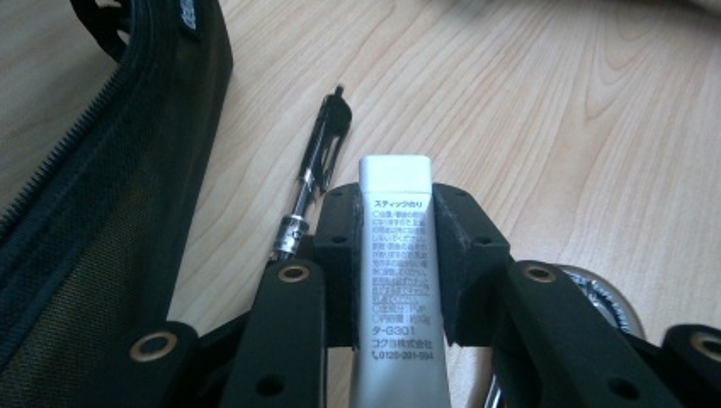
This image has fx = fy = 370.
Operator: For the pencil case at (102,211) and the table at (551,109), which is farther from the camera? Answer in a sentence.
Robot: Depth comparison of the pencil case at (102,211) and the table at (551,109): the farther is the table.
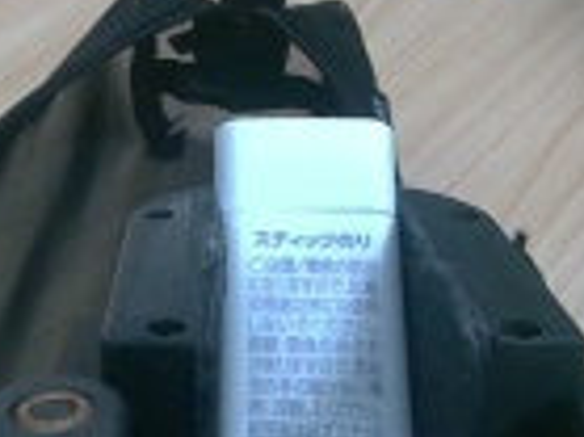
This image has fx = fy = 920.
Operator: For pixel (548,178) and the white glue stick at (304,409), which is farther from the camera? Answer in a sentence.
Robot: Depth comparison of pixel (548,178) and the white glue stick at (304,409): the farther is pixel (548,178).
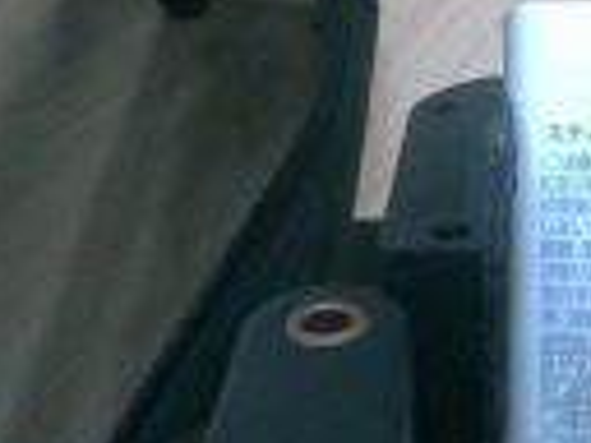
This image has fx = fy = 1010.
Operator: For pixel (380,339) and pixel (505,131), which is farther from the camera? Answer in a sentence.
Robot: Depth comparison of pixel (380,339) and pixel (505,131): the farther is pixel (505,131).
